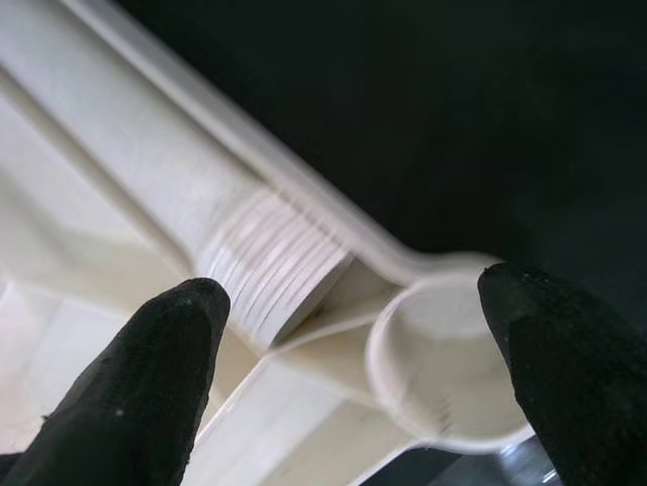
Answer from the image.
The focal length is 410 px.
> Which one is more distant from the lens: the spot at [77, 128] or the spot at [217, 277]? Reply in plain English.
Between the spot at [77, 128] and the spot at [217, 277], the greater distance from the camera belongs to the spot at [77, 128].
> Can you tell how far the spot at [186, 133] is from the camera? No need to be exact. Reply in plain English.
The image puts the spot at [186, 133] at a depth of 5 in.
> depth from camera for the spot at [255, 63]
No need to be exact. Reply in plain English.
Relative to the camera, the spot at [255, 63] sits at a depth of 6 in.
